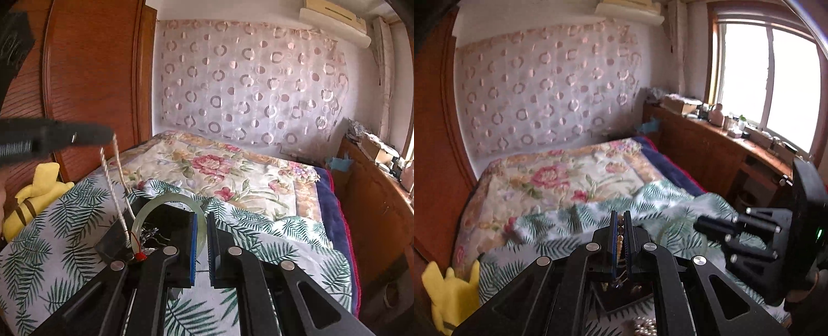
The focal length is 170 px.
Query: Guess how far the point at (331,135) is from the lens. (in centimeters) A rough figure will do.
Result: It's 155 centimetres away.
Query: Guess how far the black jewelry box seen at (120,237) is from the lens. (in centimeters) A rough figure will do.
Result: It's 22 centimetres away.
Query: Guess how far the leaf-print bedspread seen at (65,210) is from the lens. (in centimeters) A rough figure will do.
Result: It's 28 centimetres away.
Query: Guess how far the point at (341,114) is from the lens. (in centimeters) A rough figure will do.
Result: It's 141 centimetres away.
